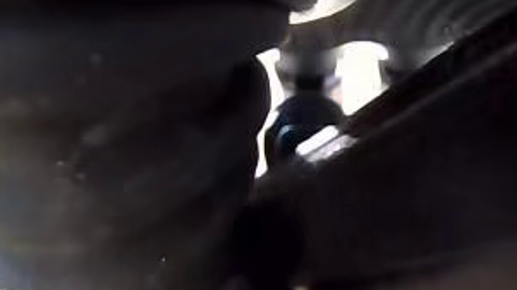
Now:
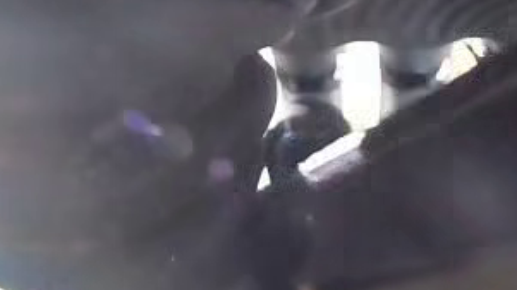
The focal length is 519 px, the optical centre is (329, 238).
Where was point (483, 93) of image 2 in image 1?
on the gripper
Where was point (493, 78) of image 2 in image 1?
on the gripper
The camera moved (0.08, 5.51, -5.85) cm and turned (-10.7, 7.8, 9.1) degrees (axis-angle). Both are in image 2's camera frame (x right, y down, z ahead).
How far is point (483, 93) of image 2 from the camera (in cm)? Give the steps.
Match in image 1: it moves with the camera, so can't triangulate
Depth ≈ 6.9 cm
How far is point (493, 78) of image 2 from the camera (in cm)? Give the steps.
Match in image 1: it moves with the camera, so can't triangulate
Depth ≈ 6.7 cm
